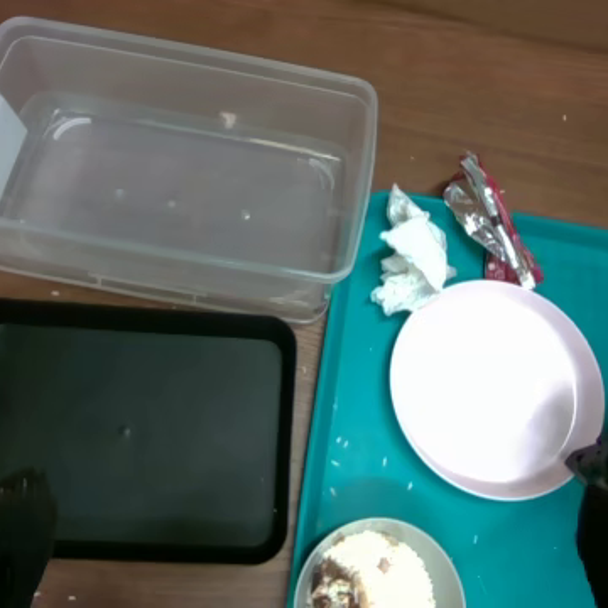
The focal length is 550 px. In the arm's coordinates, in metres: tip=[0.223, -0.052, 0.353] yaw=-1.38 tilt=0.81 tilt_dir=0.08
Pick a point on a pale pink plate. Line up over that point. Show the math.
Pale pink plate: pixel (495, 379)
Going straight down, the gripper lands at: (261, 503)
Error right in the image: about 0.199 m
Error up in the image: about 0.104 m
Image right, in the arm's axes = (cos(yaw), sin(yaw)) = (cos(-1.38), sin(-1.38)) = (0.190, -0.982)
Image up, in the arm's axes = (-sin(yaw), cos(yaw)) = (0.982, 0.190)
Move = error right * image right + error up * image up = 0.199 * (0.190, -0.982) + 0.104 * (0.982, 0.190) = (0.140, -0.176) m
New position = tip + move = (0.223, -0.052) + (0.140, -0.176) = (0.363, -0.228) m
Distance to move = sqrt(0.140^2 + (-0.176)^2) = 0.225 m
Lined up already (within 0.02 m)? 0.225 >= 0.02, so no
